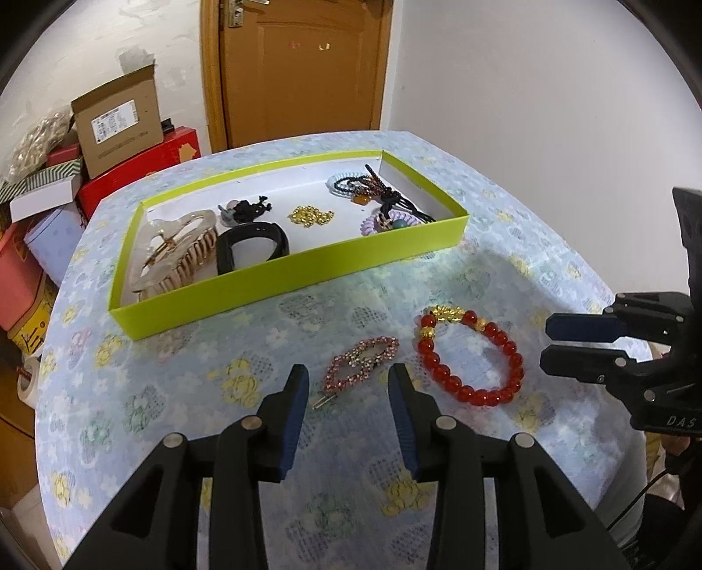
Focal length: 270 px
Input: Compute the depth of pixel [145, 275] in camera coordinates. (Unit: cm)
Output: It's roughly 13.4 centimetres from the lens.
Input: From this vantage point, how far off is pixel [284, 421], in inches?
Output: 3.2 inches or so.
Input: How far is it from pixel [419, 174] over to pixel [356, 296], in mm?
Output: Somewhere around 156 millimetres.
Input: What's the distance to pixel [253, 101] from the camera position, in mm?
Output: Depth: 735 millimetres.
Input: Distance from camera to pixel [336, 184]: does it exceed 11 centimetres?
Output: yes
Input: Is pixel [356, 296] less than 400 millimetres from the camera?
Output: yes
